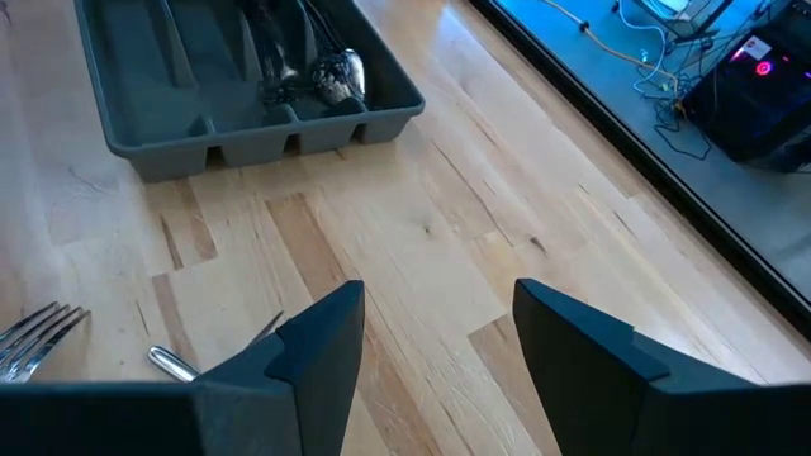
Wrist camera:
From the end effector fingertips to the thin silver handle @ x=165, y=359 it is 8.0 inches.
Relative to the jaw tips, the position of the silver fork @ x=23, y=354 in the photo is lower.
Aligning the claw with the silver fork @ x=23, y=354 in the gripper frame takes 8.5 inches to the left and 3.3 inches down.
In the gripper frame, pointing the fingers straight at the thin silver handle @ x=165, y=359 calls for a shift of 5.9 inches to the left and 3.8 inches down.
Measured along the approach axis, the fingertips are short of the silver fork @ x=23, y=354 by 3.3 inches.
